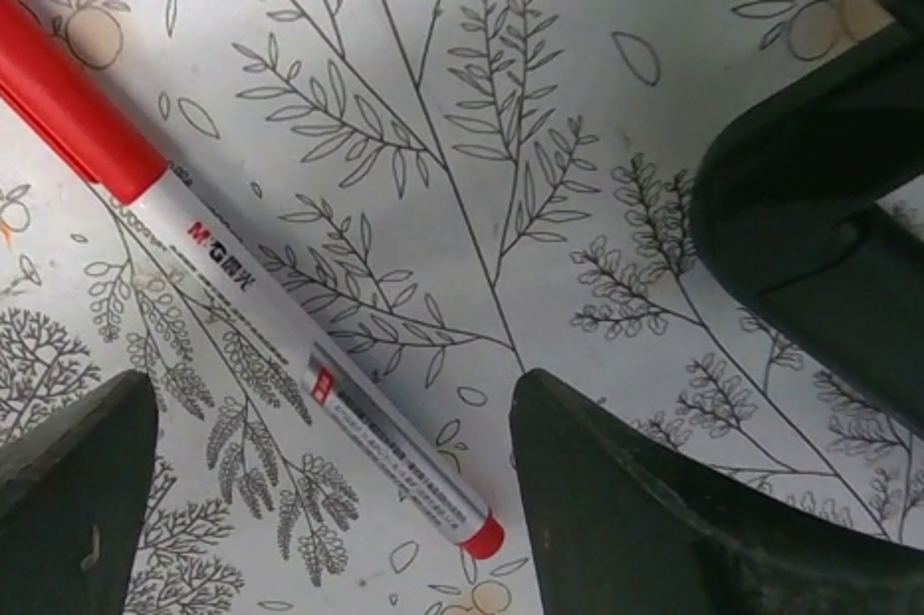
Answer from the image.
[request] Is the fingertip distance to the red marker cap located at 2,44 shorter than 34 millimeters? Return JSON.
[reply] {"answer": false}
